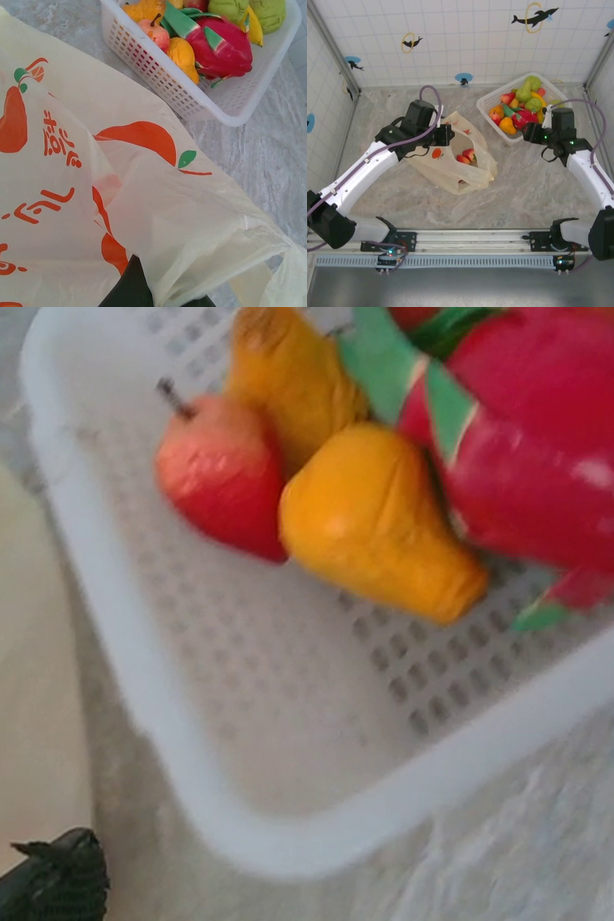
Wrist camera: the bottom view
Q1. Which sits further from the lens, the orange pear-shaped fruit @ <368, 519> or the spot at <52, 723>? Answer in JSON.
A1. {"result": "spot at <52, 723>"}

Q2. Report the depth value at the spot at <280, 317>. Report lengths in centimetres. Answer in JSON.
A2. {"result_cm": 27.2}

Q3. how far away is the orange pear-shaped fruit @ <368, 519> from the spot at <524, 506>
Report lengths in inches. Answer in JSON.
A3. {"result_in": 2.4}

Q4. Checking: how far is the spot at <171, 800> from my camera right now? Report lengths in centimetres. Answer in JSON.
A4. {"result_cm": 32.3}

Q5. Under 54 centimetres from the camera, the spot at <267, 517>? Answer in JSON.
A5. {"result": true}

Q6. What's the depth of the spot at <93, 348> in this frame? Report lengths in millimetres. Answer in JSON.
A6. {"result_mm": 307}

